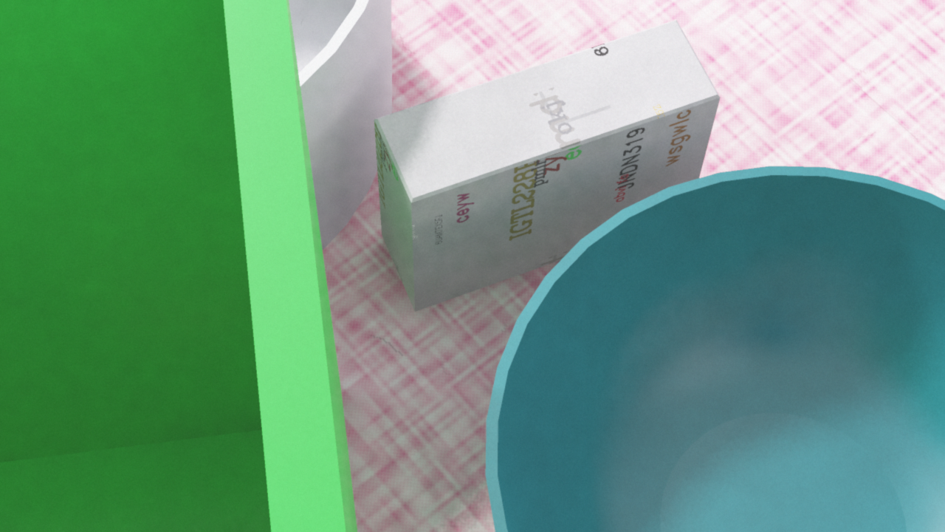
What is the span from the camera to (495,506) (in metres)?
0.415

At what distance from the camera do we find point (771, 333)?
48.9cm

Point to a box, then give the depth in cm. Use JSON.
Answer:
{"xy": [537, 159], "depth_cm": 45.4}

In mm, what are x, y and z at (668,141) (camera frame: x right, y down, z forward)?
(56, -35, 475)

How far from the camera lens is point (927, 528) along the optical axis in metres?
0.471

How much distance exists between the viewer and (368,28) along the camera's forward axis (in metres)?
0.453

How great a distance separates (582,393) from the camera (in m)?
0.468

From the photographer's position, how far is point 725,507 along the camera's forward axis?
0.474m

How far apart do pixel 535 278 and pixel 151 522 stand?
0.136 m

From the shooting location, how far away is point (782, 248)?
1.571ft

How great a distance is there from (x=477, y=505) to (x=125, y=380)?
107 millimetres

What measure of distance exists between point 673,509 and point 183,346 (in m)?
0.147

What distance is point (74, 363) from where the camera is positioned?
429mm

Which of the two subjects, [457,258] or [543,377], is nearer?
[543,377]

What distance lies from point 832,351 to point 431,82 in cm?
15.7

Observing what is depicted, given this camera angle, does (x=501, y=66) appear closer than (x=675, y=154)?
No

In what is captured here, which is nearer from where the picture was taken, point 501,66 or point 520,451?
point 520,451

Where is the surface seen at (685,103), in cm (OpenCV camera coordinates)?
(5.9, -4.5, 46.3)
